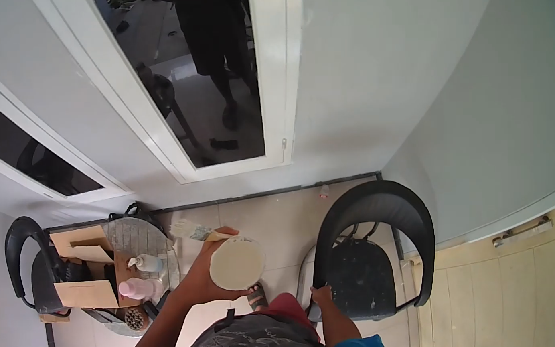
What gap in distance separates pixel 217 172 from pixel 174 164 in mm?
241

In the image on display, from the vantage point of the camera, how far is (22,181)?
30.14 inches

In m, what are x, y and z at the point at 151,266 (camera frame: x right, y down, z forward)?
(-0.495, 0.374, 0.844)

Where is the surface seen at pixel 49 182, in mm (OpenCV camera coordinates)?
(-1703, 39, 1271)

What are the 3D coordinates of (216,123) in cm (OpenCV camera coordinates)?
(-46.9, -39.6, 187.1)

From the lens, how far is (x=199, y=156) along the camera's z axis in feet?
6.01

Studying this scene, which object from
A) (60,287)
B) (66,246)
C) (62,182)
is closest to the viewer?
(60,287)

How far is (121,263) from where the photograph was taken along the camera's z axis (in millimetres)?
789

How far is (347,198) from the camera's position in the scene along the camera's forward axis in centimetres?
95.5

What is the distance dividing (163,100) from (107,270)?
1010mm

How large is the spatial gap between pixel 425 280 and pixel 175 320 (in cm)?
98.0

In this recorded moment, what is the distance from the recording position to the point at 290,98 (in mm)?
842

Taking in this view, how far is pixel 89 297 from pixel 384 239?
68.22 inches

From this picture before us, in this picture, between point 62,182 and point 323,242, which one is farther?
point 62,182

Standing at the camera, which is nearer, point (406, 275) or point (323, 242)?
point (323, 242)

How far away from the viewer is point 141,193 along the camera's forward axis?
1.27 m

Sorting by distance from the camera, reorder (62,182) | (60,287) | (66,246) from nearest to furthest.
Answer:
(60,287) < (66,246) < (62,182)

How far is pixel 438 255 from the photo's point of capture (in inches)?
43.50

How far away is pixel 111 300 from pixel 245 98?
1.73 meters

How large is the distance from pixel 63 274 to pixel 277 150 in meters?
1.14

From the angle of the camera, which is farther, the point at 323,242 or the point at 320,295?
the point at 323,242

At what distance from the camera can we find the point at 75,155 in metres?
0.77

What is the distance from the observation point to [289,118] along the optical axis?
0.94m
